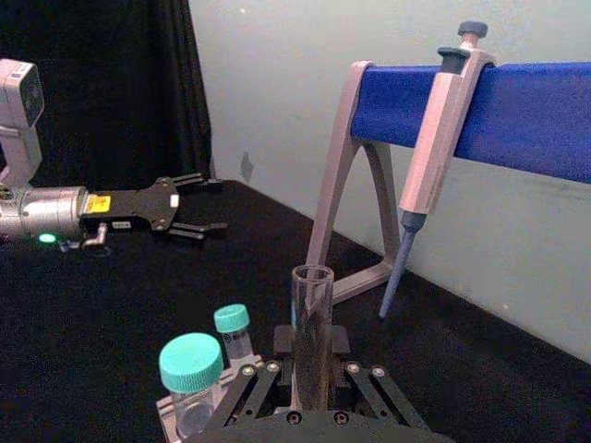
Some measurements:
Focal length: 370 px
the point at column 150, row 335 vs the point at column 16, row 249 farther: point at column 16, row 249
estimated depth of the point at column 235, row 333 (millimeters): 231
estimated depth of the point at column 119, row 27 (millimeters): 856
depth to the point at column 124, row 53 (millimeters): 876
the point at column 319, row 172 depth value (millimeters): 651
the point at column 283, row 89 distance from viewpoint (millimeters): 676
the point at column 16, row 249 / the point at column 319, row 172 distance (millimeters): 528
